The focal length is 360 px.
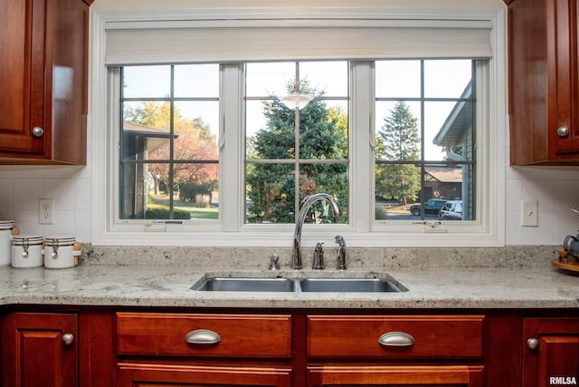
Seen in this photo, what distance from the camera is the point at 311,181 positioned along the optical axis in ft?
5.99

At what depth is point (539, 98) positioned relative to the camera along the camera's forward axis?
1.49 metres

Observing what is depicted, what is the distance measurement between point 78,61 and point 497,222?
2102 millimetres

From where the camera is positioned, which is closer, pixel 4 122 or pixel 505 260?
pixel 4 122

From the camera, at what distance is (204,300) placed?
1191mm

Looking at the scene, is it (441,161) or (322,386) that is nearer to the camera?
(322,386)

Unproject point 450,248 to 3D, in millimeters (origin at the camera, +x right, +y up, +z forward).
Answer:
(758, -259, 1700)

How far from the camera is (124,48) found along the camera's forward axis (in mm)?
1755

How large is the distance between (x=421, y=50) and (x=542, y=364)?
1.37 m

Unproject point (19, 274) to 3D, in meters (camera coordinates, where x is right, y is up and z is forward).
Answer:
(-1.12, -0.33, 1.51)

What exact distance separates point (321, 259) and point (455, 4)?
4.50 feet

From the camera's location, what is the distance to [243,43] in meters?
1.74

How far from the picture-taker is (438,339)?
118cm

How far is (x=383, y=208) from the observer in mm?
1819

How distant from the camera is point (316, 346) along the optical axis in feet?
3.89

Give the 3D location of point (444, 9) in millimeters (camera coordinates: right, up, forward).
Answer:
(737, 872, 1721)

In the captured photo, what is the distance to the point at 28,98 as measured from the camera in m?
1.45

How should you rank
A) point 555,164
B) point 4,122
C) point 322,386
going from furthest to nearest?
point 555,164
point 4,122
point 322,386

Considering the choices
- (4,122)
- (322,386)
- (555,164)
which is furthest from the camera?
(555,164)

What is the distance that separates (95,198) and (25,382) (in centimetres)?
80

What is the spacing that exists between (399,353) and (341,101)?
118 centimetres

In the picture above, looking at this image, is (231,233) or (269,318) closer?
(269,318)

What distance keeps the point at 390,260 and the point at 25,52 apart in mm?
1774
